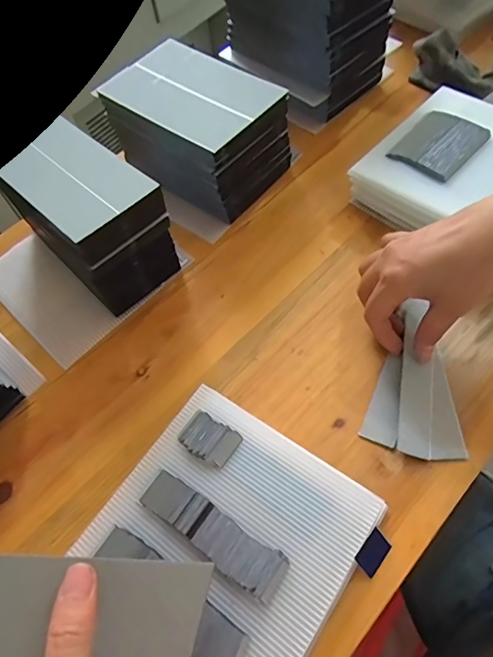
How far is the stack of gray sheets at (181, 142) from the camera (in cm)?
46.8
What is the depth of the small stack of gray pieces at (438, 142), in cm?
42.7
